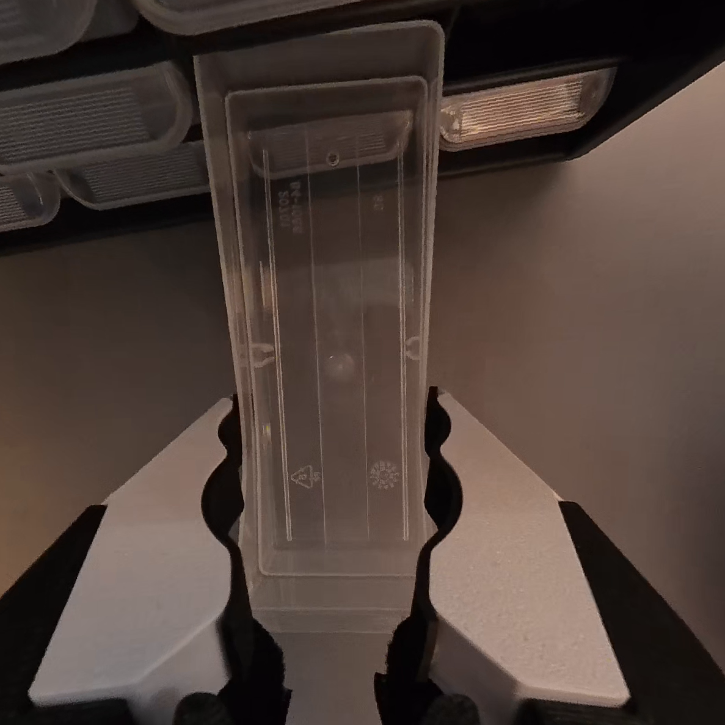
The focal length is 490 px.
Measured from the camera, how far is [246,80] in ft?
0.43

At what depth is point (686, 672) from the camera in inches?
2.37

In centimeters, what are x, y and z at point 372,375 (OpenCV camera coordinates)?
(0.3, 0.5, 15.9)

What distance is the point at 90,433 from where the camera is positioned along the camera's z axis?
227 mm

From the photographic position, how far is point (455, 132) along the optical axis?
0.17 metres

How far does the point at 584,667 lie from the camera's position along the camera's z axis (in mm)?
60

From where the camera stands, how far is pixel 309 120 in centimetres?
14.3

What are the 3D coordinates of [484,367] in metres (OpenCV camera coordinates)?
(0.055, 0.004, 0.231)

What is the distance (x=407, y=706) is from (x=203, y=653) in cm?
23.0

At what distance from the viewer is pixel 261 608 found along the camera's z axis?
0.464 feet

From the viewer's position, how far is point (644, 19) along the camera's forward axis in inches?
5.97

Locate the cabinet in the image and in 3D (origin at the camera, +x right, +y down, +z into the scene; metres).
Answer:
(578, 19), at (0.059, -0.093, 0.157)

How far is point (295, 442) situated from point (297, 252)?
6.0 cm

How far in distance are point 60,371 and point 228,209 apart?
0.469 feet

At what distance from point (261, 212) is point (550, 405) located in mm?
157
